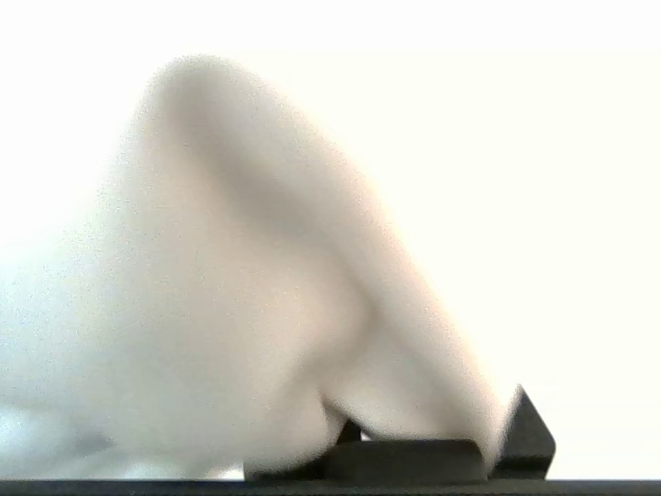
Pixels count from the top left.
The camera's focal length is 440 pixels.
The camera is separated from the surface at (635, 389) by 237mm.
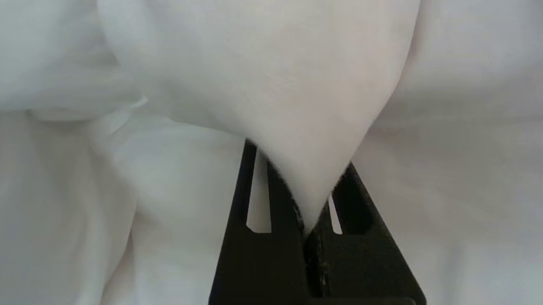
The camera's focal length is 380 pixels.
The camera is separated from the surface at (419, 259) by 225mm.
